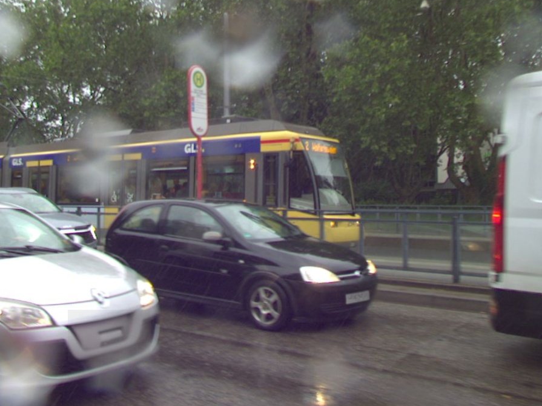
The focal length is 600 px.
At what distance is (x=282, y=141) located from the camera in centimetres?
1417

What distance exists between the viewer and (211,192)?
57.4 feet

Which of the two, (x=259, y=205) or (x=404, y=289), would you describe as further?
(x=259, y=205)

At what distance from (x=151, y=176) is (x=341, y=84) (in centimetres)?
1665

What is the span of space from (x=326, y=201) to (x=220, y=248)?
812 cm

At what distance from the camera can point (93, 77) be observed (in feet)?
124

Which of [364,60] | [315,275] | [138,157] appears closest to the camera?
[315,275]

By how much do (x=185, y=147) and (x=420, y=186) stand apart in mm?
52650

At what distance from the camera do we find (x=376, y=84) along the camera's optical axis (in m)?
29.5

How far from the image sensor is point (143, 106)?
39690 mm

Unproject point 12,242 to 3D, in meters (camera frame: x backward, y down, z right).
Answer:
(-5.92, 0.40, -2.63)

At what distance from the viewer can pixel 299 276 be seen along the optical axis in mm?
6398

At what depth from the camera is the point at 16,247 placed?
5.43m

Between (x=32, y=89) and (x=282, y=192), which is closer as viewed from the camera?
(x=282, y=192)

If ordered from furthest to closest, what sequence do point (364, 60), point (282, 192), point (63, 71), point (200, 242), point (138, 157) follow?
point (63, 71)
point (364, 60)
point (138, 157)
point (282, 192)
point (200, 242)

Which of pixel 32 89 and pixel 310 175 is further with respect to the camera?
pixel 32 89

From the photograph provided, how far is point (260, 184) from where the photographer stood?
14266 mm

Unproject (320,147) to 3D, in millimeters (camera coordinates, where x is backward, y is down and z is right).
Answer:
(-15384, -1360, 1219)

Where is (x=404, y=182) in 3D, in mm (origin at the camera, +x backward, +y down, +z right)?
(-54696, -1806, 11587)

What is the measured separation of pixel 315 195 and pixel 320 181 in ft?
3.56

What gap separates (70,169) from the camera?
1826 centimetres

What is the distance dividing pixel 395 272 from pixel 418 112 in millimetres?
22744

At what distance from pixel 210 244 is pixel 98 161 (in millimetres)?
11631
